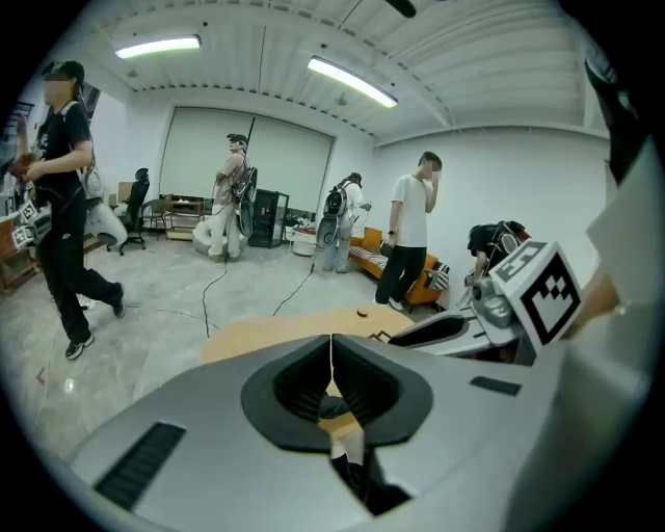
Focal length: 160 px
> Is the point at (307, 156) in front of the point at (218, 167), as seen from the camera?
Nope
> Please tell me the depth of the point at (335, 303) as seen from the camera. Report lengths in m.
Approximately 1.57 m
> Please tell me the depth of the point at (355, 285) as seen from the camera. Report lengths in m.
Approximately 2.11 m
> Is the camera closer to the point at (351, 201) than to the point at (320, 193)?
Yep
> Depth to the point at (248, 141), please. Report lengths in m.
Approximately 2.29 m
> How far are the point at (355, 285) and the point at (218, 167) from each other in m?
Approximately 3.13 m
